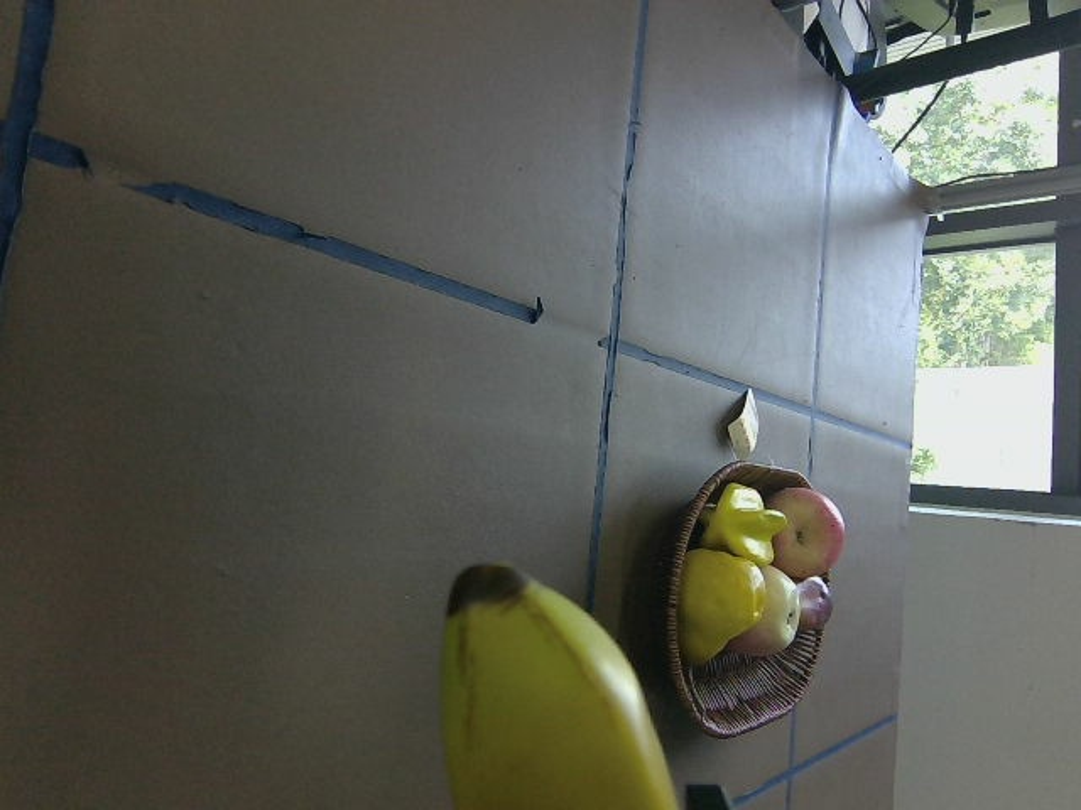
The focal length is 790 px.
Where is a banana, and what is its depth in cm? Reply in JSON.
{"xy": [549, 729], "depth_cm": 17.3}
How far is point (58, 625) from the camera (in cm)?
30.6
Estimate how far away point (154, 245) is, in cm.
33.4
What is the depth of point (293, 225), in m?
0.384
